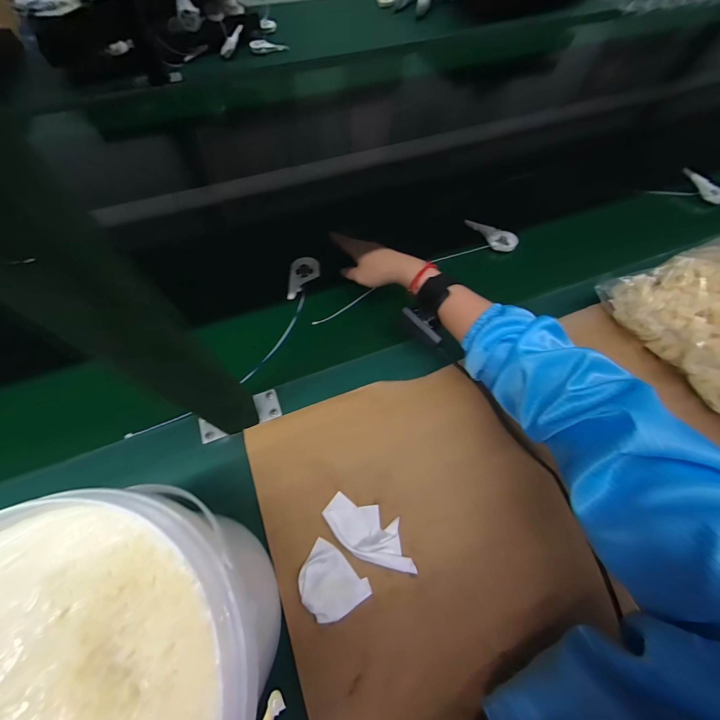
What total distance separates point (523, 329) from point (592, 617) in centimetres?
28.3

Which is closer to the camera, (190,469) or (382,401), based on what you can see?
(382,401)

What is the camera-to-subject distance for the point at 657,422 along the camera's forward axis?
0.785 ft

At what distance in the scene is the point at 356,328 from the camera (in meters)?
0.500

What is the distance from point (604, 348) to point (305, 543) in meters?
0.526

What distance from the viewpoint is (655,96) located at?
0.798 meters

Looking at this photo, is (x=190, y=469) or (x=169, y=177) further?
(x=169, y=177)

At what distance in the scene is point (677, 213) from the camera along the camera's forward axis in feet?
1.999

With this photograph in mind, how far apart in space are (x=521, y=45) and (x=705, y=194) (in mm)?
868

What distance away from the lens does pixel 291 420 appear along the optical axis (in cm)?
39.9

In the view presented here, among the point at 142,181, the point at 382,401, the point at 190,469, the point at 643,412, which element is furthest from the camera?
the point at 142,181

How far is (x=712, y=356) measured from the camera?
0.393 m

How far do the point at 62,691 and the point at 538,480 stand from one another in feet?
1.369

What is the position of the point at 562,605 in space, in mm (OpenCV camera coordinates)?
(203, 245, 317)

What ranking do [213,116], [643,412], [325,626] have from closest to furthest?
[643,412] → [325,626] → [213,116]

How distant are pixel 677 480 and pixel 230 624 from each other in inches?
12.00

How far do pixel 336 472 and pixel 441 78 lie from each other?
1.599m

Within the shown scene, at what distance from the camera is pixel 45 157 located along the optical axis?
0.841 m

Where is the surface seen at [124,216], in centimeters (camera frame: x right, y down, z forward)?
(-38.1, -23.2, 51.2)

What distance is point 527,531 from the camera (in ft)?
1.175

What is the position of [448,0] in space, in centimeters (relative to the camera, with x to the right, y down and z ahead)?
(28.3, -115.3, 101.5)

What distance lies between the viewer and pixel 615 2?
0.931 metres
